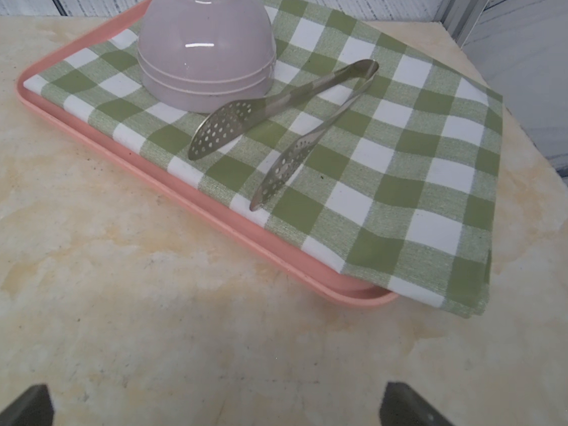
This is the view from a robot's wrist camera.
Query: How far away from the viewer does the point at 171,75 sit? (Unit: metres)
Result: 0.212 metres
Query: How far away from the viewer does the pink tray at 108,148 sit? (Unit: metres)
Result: 0.212 metres
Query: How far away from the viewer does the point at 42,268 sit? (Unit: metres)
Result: 0.164 metres
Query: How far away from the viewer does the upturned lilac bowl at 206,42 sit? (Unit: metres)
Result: 0.196 metres
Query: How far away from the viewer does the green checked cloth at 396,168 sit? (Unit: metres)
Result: 0.225 metres
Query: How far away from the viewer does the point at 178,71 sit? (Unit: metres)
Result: 0.209 metres
